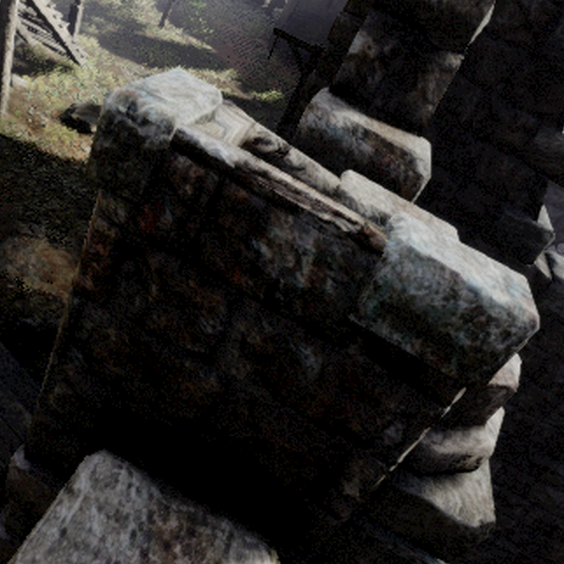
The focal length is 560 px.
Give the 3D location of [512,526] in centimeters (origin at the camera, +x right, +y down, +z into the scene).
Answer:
(359, 384, 919)

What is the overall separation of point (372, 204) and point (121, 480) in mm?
1578

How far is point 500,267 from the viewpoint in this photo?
1753 mm

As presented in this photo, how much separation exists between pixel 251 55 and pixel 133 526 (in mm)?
28891

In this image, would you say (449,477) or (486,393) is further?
(449,477)

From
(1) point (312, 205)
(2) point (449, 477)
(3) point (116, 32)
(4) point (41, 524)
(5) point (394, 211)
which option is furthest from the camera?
(3) point (116, 32)

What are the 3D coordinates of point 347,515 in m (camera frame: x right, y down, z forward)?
(0.24, 0.88, 2.17)

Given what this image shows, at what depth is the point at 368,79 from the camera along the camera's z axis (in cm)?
337

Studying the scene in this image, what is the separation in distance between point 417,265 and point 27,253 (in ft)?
38.8

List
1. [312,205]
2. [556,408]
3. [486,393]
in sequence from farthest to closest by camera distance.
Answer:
[556,408]
[486,393]
[312,205]

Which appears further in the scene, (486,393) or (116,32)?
(116,32)

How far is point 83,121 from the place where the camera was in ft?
53.0

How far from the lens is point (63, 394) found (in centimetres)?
219

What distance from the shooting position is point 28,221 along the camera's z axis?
41.2 ft

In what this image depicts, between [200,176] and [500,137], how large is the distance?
221 inches

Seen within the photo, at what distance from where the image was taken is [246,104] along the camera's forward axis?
2316cm

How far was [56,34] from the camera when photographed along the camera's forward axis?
1608 centimetres

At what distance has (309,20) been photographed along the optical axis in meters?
29.9

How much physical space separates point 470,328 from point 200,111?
103 cm

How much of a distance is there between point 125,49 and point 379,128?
849 inches

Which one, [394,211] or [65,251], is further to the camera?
[65,251]

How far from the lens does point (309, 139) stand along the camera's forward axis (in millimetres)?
3086

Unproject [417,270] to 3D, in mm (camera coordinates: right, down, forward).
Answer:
(366, -34, 1571)
